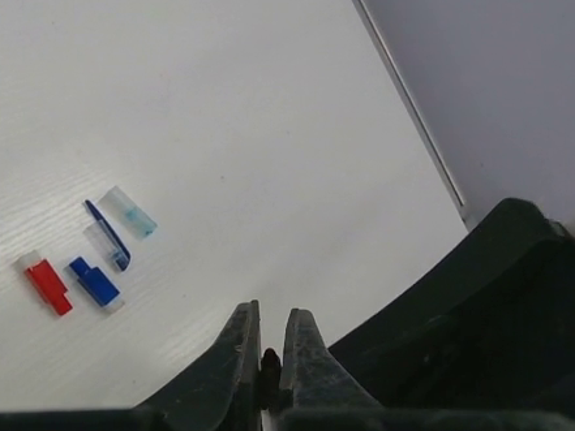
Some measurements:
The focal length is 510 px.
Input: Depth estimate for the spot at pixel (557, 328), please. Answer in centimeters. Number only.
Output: 13.9
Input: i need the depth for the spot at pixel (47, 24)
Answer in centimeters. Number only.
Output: 34.9
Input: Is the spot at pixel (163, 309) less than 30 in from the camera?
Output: Yes
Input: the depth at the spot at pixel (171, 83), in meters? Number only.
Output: 0.400
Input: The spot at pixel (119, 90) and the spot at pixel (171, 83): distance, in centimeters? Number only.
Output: 4.4
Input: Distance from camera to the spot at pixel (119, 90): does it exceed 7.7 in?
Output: Yes
